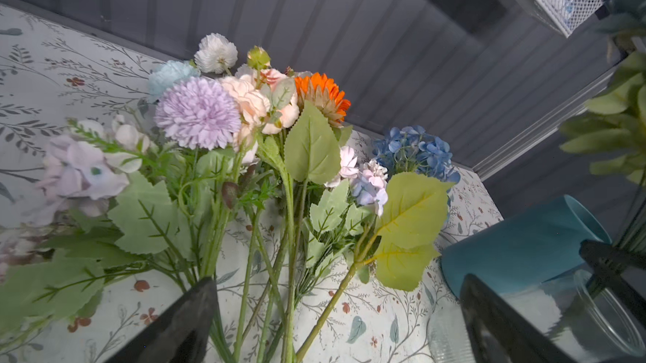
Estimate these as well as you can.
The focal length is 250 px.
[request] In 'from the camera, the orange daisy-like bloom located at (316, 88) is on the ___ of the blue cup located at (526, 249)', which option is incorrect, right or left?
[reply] right
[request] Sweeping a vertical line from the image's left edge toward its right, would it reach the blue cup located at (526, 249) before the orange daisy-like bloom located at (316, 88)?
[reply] no
